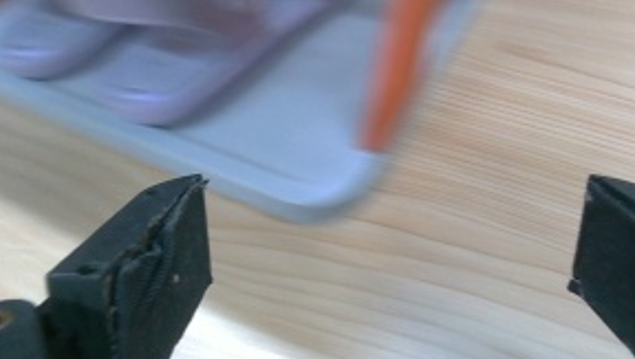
| the surface at x=166, y=7 → the surface at x=446, y=93 length | 111 millimeters |
| the surface at x=69, y=351 camera depth | 66 millimeters |
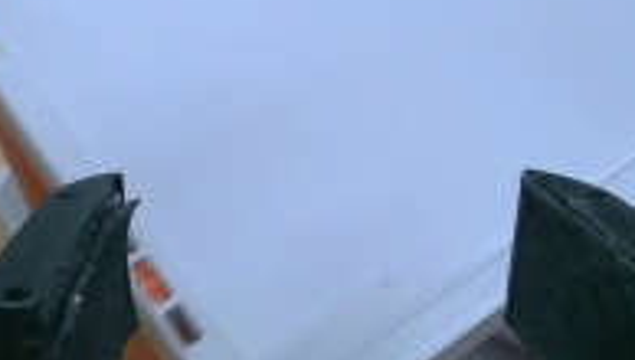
| the surface at x=463, y=273 → the surface at x=67, y=276 length | 109 millimeters |
| the surface at x=600, y=243 camera depth | 83 millimeters |
